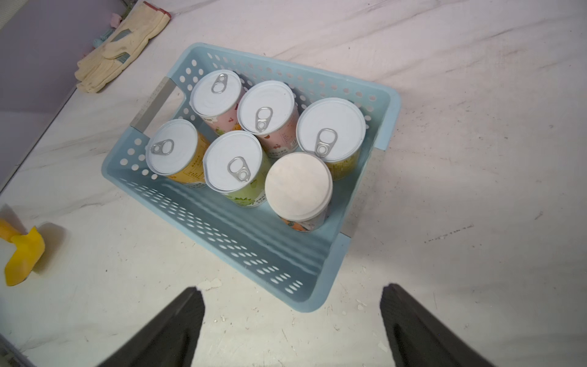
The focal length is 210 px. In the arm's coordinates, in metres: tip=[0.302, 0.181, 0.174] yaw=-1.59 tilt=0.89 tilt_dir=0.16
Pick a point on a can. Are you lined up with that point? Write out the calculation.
Can: at (267, 113)
Going straight down, the gripper lands at: (310, 287)
Offset right in the picture ≈ -0.049 m
Offset up in the picture ≈ 0.178 m
Picture right, in the arm's axes = (cos(yaw), sin(yaw)) = (cos(-1.59), sin(-1.59)) = (-0.019, -1.000)
Picture up, in the arm's axes = (-sin(yaw), cos(yaw)) = (1.000, -0.019)
Move = offset right × picture right + offset up × picture up = -0.049 × (-0.019, -1.000) + 0.178 × (1.000, -0.019) = (0.179, 0.046) m
Target = tip + move = (0.302, 0.181) + (0.179, 0.046) = (0.481, 0.227) m
Length of the move = √(0.179² + 0.046²) = 0.185 m
Lined up (within 0.02 m)? 0.185 ≥ 0.02, so no
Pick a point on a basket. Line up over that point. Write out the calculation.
Basket: at (292, 261)
Going straight down, the gripper lands at: (310, 287)
Offset right in the picture ≈ -0.031 m
Offset up in the picture ≈ 0.021 m
Picture right, in the arm's axes = (cos(yaw), sin(yaw)) = (cos(-1.59), sin(-1.59)) = (-0.019, -1.000)
Picture up, in the arm's axes = (-sin(yaw), cos(yaw)) = (1.000, -0.019)
Move = offset right × picture right + offset up × picture up = -0.031 × (-0.019, -1.000) + 0.021 × (1.000, -0.019) = (0.022, 0.031) m
Target = tip + move = (0.302, 0.181) + (0.022, 0.031) = (0.324, 0.212) m
Length of the move = √(0.022² + 0.031²) = 0.038 m
Lined up before the move (within 0.02 m)? 0.038 ≥ 0.02, so no
